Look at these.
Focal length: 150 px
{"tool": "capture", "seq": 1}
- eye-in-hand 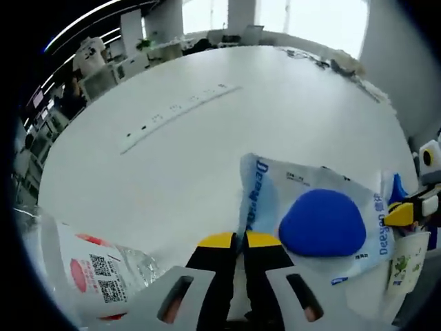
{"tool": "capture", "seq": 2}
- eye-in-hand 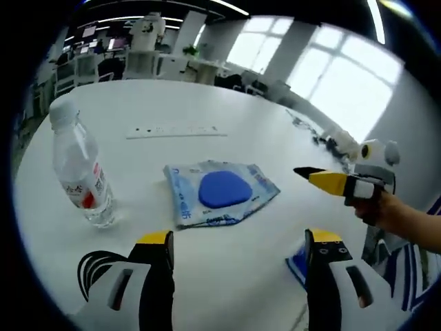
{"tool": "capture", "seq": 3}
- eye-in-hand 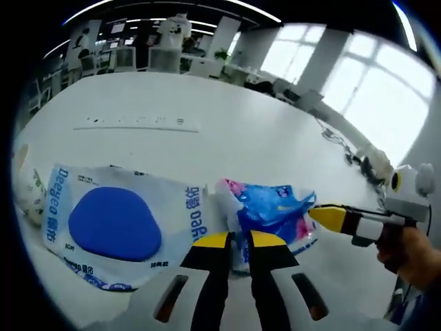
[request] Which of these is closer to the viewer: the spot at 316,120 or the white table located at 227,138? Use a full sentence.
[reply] Between the white table located at 227,138 and the spot at 316,120, the nearer to the camera turns out to be the white table located at 227,138.
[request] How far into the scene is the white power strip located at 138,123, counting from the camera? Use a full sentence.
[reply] From the viewpoint of this photo, the white power strip located at 138,123 is 22.9 cm away.
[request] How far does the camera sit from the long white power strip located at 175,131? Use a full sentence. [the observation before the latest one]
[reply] The photo places the long white power strip located at 175,131 at a depth of 35.9 cm.
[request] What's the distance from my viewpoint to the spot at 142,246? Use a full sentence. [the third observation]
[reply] From the lens, the spot at 142,246 is about 9.7 cm away.
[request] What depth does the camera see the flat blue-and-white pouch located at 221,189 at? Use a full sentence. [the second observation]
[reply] The camera is separated from the flat blue-and-white pouch located at 221,189 by 26.4 cm.
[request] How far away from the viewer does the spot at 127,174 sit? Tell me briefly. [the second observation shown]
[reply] The spot at 127,174 sits 21.4 cm from the camera.
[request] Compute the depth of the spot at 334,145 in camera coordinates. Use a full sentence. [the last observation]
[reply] As far as I can tell, the spot at 334,145 is 64.0 cm from the camera.
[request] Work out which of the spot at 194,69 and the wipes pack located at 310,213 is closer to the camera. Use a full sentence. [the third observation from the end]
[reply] Of the spot at 194,69 and the wipes pack located at 310,213, nearest the camera position is the wipes pack located at 310,213.
